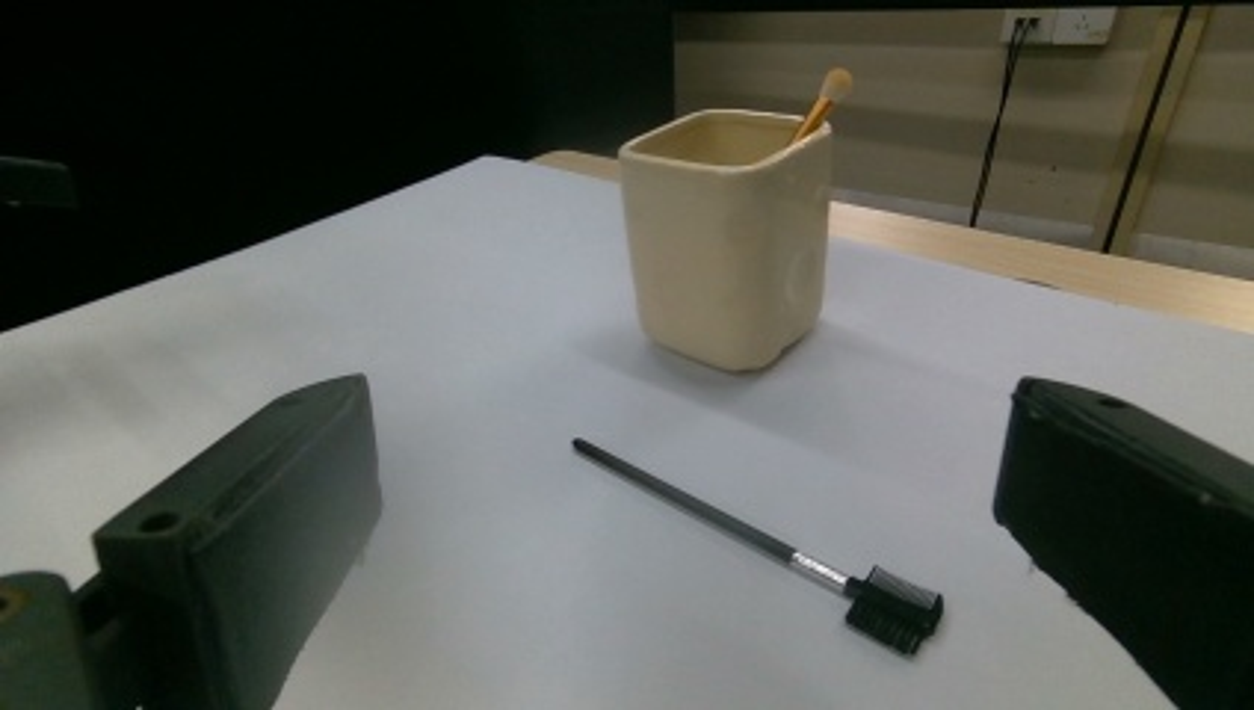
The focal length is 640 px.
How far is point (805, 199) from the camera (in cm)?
29.4
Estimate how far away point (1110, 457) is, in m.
0.066
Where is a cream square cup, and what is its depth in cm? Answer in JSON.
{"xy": [726, 187], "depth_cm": 26.7}
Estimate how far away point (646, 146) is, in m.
0.320
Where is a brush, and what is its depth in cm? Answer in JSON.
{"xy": [894, 610], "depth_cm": 20.8}
